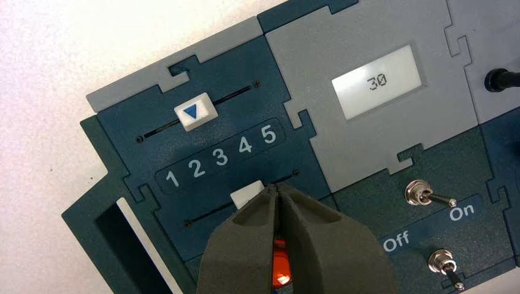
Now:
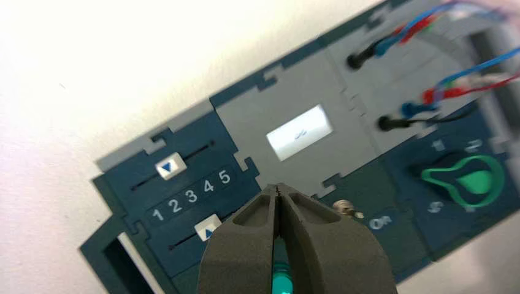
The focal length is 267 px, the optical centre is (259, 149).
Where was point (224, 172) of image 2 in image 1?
[269, 128]
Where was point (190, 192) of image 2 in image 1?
[219, 152]
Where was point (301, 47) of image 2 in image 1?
out of view
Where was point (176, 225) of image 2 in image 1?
[197, 194]
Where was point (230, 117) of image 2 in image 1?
[285, 49]
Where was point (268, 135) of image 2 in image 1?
[334, 81]
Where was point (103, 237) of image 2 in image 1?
[95, 202]
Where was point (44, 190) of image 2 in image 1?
[20, 133]
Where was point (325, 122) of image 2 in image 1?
[414, 71]
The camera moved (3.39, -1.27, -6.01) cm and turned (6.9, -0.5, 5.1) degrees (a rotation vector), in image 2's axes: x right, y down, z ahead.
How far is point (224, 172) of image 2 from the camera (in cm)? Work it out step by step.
Match in image 1: (269, 128)
Lens distortion: small
Corrected for the turn = (269, 128) rotated by (-6.9, 0.5, -5.1) degrees = (271, 159)
Disparity in x = 271 - 224 = 47 px
Pixels from centre = 271 - 259 = 12 px
Depth = (focal length * move right - pixels from centre * move ahead) / disparity = (267 * 3.39 - 12 * (-6.01)) / 47 = (905.13 - (-72.12)) / 47 = 977.25 / 47 = 20.8 cm
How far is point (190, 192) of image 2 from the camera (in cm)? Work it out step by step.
Match in image 1: (219, 152)
Lens distortion: small
Corrected for the turn = (219, 152) rotated by (-6.9, 0.5, -5.1) degrees = (223, 188)
Disparity in x = 223 - 190 = 33 px
Pixels from centre = 223 - 259 = -36 px
Depth = (focal length * move right - pixels from centre * move ahead) / disparity = (267 * 3.39 - (-36) * (-6.01)) / 33 = (905.13 - 216.36) / 33 = 688.77 / 33 = 20.9 cm
